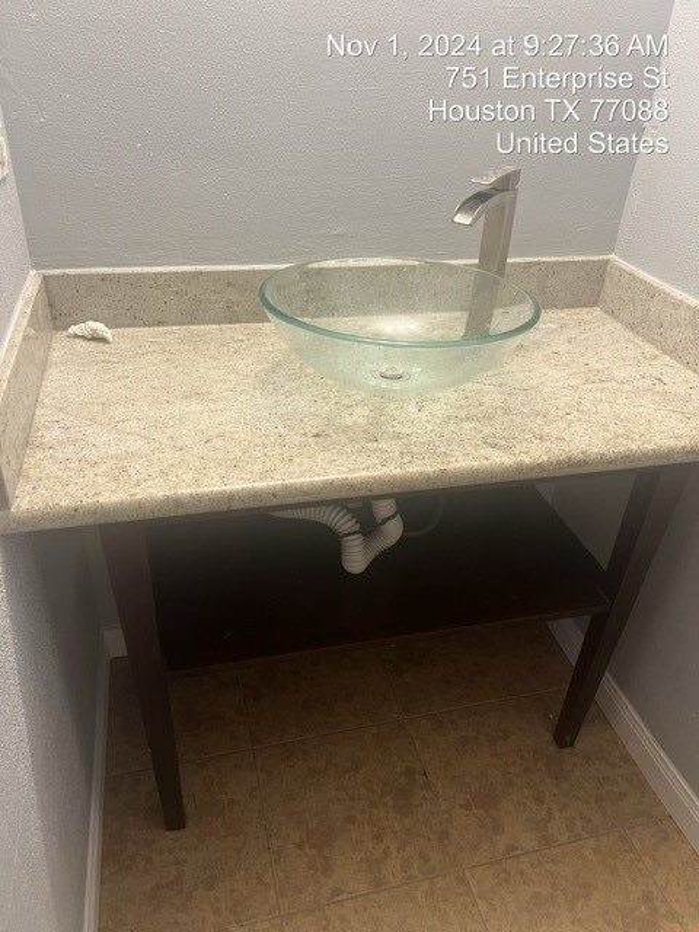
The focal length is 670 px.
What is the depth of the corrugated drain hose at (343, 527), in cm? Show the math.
Opposite edges: (272, 515), (397, 504)
Physical span ≈ 21.9 cm
Apparent span = √((397 - 272)² + (515 - 504)²) = 125 px
Distance from the camera = focal length · physical span / apparent span = 670 · 21.9 / 125 = 117.4 cm
